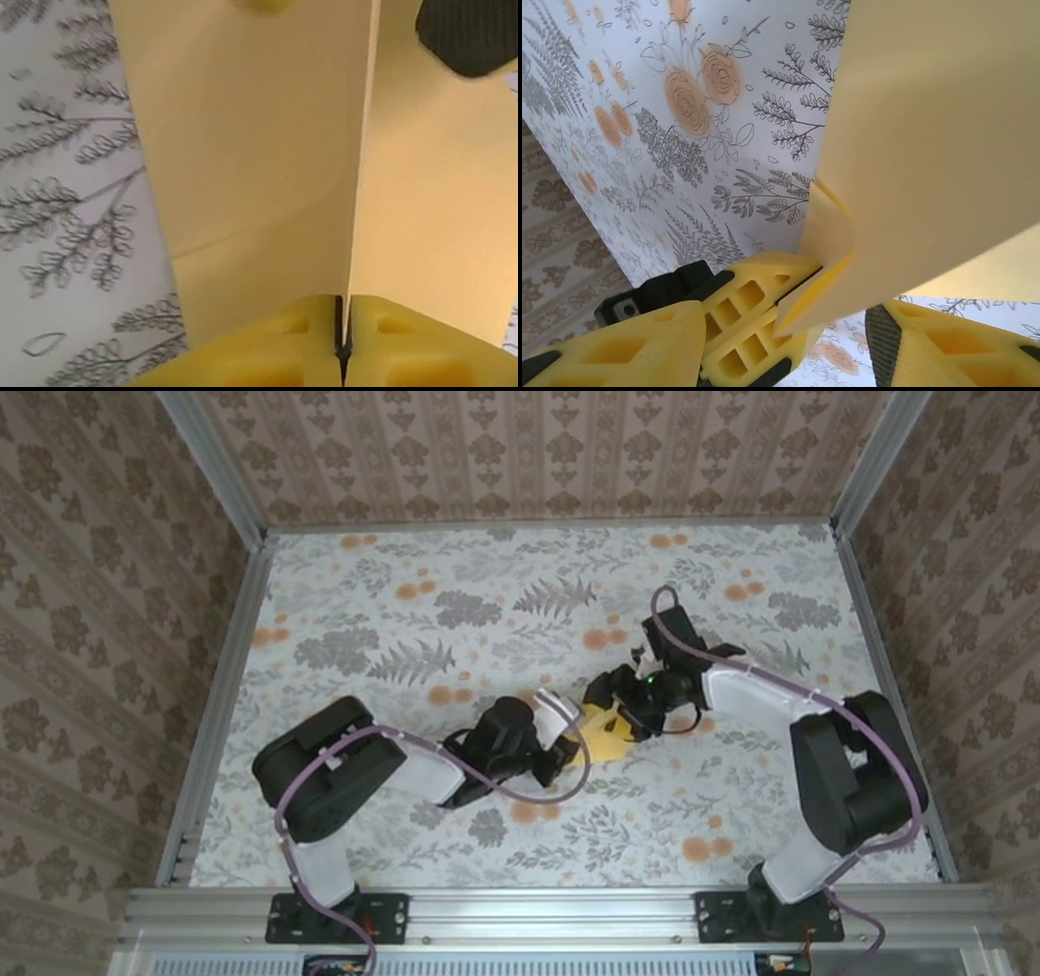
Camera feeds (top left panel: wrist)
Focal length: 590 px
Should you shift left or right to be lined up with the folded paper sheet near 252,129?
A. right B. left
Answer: B
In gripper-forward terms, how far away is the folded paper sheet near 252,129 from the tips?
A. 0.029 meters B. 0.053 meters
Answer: B
